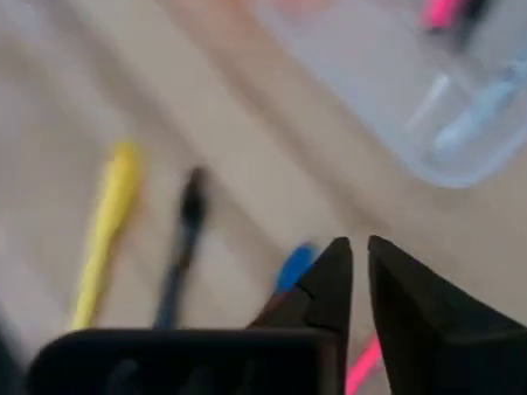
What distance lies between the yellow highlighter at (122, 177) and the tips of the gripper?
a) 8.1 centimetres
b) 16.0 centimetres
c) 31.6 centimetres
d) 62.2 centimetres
b

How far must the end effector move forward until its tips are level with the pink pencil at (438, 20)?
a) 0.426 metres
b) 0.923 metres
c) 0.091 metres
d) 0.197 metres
c

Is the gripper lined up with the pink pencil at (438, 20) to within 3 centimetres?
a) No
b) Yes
a

